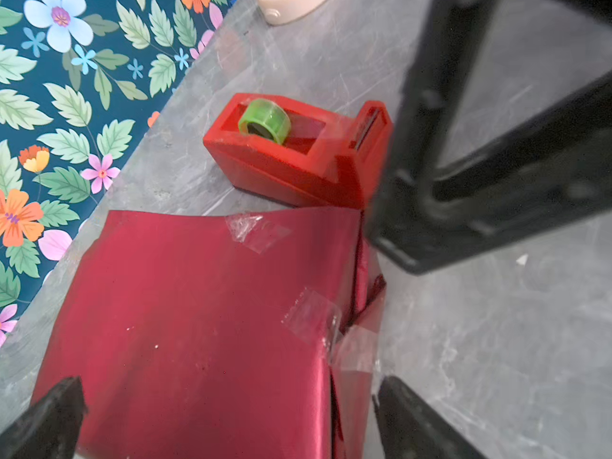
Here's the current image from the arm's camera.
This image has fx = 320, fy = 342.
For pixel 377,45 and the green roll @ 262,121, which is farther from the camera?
pixel 377,45

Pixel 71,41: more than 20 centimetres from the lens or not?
yes

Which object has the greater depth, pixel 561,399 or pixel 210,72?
pixel 210,72

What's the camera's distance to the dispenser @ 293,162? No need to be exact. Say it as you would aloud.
twenty-three centimetres

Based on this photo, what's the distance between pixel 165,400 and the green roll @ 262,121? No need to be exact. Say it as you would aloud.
eighteen centimetres

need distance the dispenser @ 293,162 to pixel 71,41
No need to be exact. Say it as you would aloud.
forty-two centimetres

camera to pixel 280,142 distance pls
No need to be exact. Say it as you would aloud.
twenty-four centimetres

